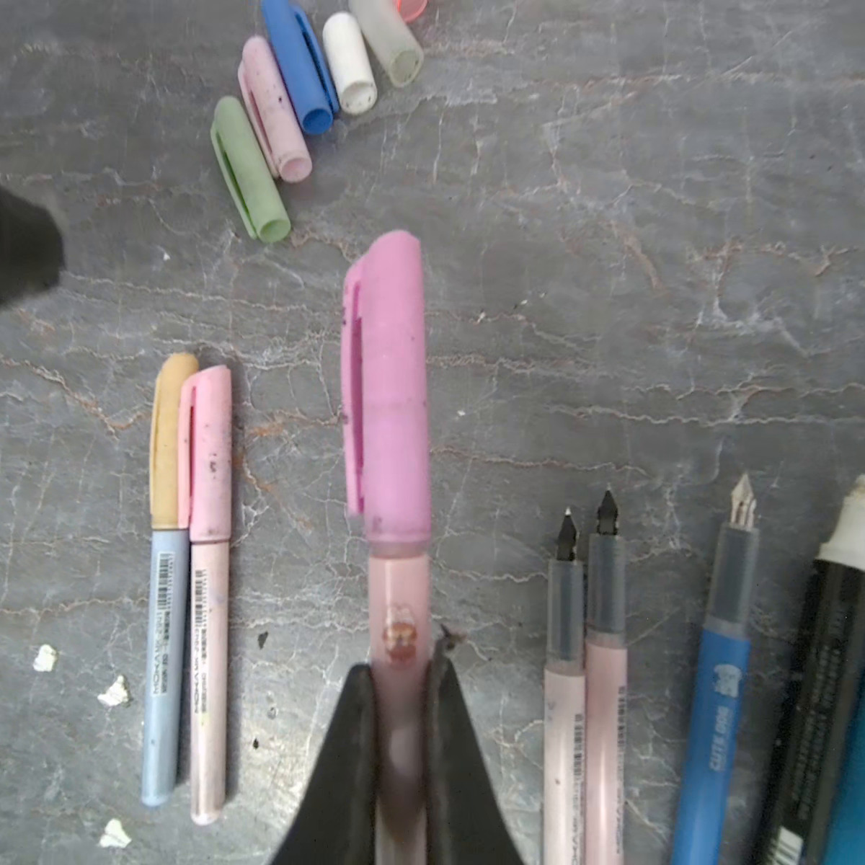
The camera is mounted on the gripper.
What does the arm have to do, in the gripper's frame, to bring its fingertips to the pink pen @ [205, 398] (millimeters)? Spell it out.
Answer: Sixty-seven millimetres left; eighteen millimetres up; ninety-four millimetres forward.
